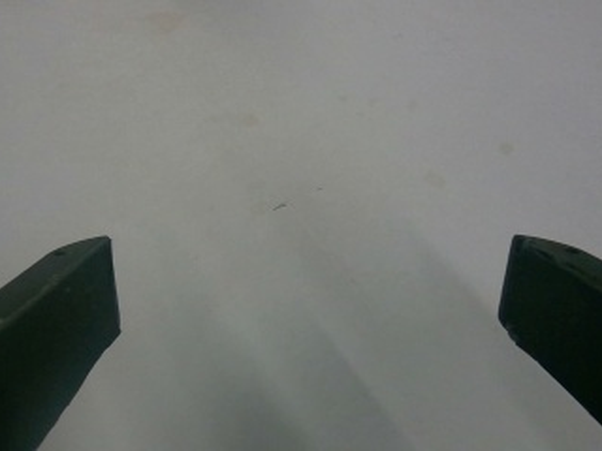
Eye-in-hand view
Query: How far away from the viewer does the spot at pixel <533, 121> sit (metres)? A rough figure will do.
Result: About 0.20 m.
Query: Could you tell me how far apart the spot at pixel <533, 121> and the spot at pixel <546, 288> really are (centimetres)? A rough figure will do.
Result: About 15 cm.
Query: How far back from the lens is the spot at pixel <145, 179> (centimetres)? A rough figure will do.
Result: About 16 cm.
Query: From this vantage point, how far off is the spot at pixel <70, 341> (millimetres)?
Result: About 72 mm.
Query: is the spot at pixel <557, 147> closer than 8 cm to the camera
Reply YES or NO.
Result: NO.
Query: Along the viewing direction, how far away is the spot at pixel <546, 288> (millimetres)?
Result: About 85 mm.
